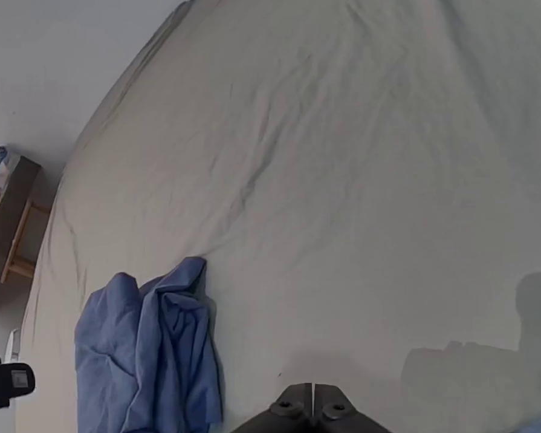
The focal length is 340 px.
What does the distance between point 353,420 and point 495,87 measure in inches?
9.38

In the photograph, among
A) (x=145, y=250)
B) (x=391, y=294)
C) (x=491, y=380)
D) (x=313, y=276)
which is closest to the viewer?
(x=491, y=380)

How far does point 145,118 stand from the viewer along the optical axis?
2.481 ft

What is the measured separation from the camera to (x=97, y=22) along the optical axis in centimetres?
122.4

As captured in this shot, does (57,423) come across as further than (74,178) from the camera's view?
No

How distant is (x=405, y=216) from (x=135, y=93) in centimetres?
100.1

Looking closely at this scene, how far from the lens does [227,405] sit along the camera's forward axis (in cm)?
24.8

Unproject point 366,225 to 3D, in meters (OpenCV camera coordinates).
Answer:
(0.066, 0.006, 0.232)

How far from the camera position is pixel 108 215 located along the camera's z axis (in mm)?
651

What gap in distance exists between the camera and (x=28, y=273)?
141.8 centimetres

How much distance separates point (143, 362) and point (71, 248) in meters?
0.669

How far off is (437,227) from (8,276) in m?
1.817

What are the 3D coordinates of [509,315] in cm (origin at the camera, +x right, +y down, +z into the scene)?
(12.3, 5.0, 14.3)

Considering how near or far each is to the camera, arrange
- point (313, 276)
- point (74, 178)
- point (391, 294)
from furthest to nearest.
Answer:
point (74, 178) → point (313, 276) → point (391, 294)

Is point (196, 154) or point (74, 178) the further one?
point (74, 178)

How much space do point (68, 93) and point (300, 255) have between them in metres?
1.695

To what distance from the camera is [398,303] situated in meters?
0.191

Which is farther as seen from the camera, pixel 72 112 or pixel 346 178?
pixel 72 112

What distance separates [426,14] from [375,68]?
0.083 m

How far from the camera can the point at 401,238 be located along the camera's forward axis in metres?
0.209

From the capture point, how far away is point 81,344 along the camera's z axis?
13.34 inches

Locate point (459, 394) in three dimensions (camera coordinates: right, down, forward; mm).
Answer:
(96, 91, 143)

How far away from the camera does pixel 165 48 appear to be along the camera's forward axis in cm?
99.9
